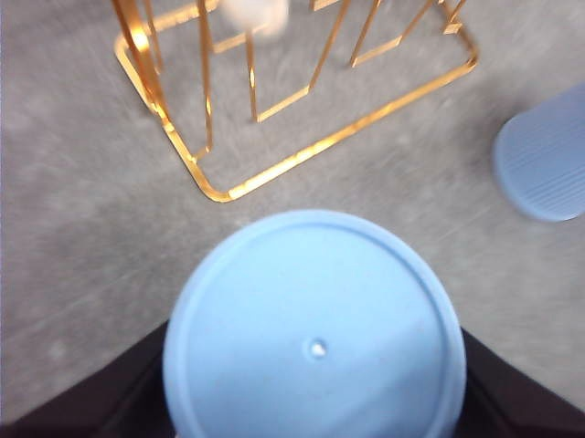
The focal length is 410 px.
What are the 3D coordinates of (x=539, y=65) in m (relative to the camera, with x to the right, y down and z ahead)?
(0.186, -0.121, 0.330)

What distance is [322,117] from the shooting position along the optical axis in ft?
0.944

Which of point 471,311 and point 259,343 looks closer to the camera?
point 259,343

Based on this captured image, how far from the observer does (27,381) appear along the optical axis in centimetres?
22.4

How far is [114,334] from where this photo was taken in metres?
0.236

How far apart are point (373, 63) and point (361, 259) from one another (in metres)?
0.253

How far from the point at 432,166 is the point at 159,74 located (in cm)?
19.6

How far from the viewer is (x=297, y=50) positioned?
0.972 ft

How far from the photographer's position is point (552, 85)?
0.328m

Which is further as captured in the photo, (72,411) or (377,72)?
(377,72)

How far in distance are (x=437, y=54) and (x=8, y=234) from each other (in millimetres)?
311

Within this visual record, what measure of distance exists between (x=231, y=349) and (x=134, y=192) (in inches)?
8.04

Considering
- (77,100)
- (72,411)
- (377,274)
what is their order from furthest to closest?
(77,100) > (377,274) > (72,411)

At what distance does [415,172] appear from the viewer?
29.1 centimetres

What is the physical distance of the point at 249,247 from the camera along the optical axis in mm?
86

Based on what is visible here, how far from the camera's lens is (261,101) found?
28.2 cm

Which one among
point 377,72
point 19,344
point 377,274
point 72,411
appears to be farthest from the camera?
point 377,72

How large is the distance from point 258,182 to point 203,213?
0.040 metres

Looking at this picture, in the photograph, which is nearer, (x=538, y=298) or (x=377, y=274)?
(x=377, y=274)

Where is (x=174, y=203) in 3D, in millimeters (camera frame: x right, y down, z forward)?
(-81, -9, 259)

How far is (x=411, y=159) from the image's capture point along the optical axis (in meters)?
0.293

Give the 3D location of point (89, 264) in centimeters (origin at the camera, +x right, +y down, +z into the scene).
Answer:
(-12.5, 2.7, 24.3)

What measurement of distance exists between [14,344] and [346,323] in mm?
227
